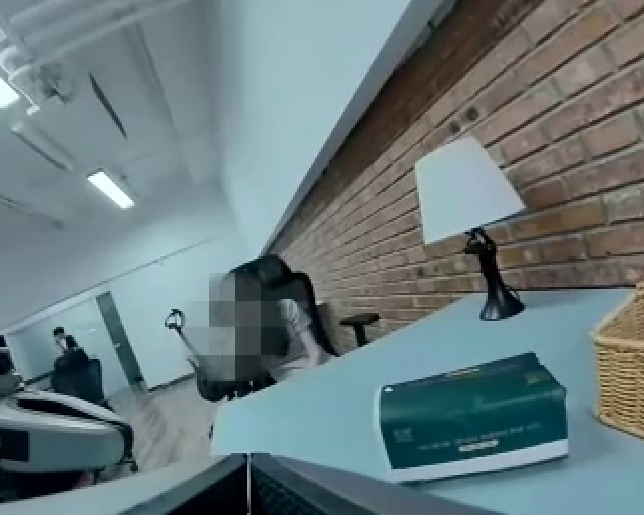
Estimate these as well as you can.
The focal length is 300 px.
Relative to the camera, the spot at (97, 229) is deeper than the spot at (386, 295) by 257 centimetres.
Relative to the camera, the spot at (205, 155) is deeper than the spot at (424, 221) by 349 centimetres.
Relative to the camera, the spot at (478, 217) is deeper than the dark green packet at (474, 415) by 34 centimetres.
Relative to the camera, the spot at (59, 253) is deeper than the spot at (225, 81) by 151 centimetres.
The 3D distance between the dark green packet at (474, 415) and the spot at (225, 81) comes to 263 centimetres.
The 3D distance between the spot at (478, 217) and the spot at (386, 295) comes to 91 centimetres.
